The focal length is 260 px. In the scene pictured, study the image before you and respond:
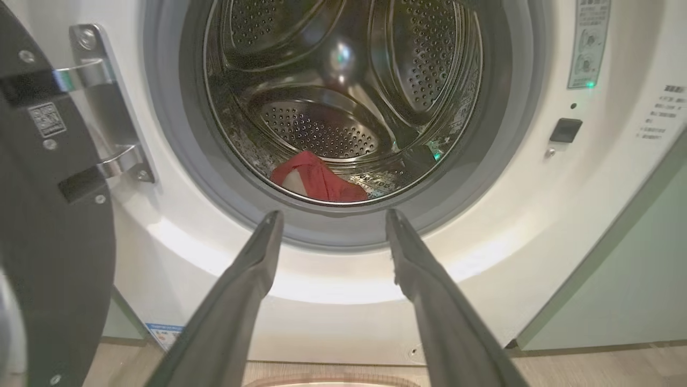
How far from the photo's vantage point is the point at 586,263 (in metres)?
0.33

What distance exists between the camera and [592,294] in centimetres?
36.1

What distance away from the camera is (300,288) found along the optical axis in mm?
359

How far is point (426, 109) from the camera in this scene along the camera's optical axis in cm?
57.9

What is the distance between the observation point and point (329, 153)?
66.4 centimetres

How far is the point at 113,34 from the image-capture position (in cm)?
19.2

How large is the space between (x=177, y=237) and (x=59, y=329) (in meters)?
0.13

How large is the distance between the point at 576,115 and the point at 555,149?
0.03 metres

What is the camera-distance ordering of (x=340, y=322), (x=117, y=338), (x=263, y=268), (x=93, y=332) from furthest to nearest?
(x=117, y=338)
(x=340, y=322)
(x=93, y=332)
(x=263, y=268)

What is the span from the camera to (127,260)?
316 millimetres

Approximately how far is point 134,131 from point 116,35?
0.08m

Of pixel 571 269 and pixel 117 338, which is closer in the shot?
pixel 571 269

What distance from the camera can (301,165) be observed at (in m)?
0.49

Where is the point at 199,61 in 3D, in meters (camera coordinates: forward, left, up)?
(0.239, 0.131, 0.115)

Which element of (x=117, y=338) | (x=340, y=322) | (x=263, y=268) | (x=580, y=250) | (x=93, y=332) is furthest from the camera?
(x=117, y=338)

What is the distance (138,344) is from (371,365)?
473 millimetres

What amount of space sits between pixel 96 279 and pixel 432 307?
11.36 inches

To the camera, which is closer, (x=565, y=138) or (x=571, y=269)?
(x=565, y=138)

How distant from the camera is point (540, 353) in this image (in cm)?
53.6

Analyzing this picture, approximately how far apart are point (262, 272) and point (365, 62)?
54.1 cm

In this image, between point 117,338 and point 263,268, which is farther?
point 117,338

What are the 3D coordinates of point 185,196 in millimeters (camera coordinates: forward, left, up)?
(280, 167, -10)

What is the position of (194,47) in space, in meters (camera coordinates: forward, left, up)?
(0.219, 0.125, 0.118)
